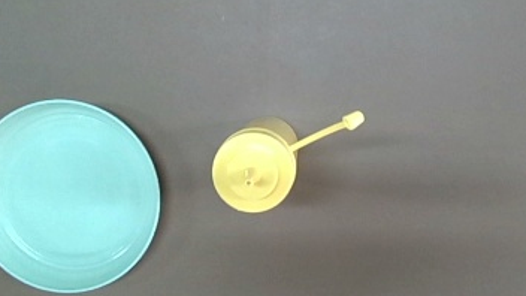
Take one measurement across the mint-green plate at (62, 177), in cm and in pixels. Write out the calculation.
Physical size ≈ 19.7 cm
Edges: (63, 100), (63, 292)
Apparent size = 292 - 100 = 192 px
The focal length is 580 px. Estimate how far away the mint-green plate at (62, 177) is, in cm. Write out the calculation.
Depth = focal length × physical size / apparent size = 580 × 19.7 / 192 = 59.5 cm
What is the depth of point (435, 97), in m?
0.59
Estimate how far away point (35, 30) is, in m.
0.59
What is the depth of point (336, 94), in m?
0.59
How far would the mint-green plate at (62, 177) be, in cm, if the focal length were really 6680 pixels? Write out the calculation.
Depth = focal length × physical size / apparent size = 6680 × 19.7 / 192 = 685.4 cm
